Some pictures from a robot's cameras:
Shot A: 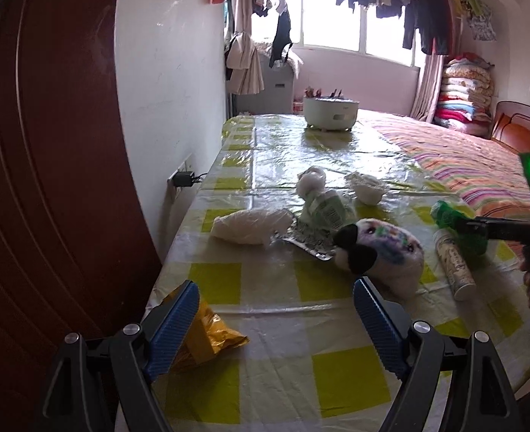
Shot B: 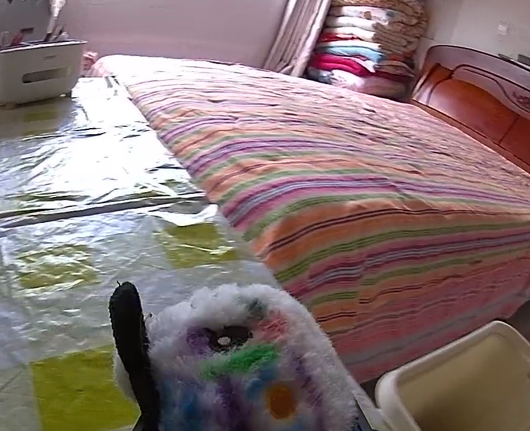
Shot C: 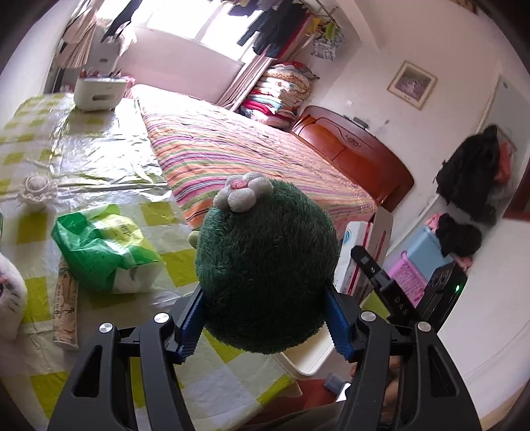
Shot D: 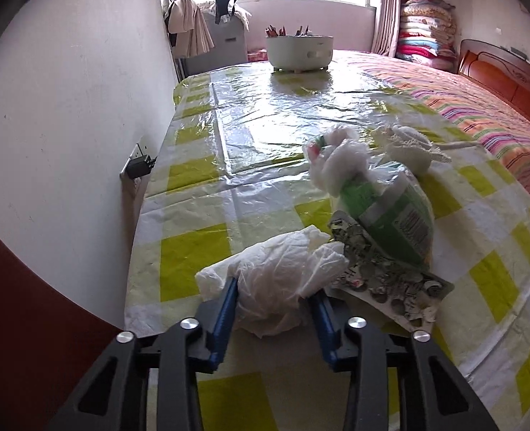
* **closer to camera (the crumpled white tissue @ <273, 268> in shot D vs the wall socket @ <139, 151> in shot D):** The crumpled white tissue
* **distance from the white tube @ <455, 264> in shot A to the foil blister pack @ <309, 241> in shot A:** 18 centimetres
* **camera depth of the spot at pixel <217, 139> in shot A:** 140 centimetres
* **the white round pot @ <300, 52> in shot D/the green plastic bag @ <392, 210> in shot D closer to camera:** The green plastic bag
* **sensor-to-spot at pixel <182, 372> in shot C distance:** 15 centimetres
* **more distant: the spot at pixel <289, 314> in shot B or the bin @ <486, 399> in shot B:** The bin @ <486, 399> in shot B
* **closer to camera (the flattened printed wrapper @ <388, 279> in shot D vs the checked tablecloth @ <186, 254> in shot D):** The flattened printed wrapper
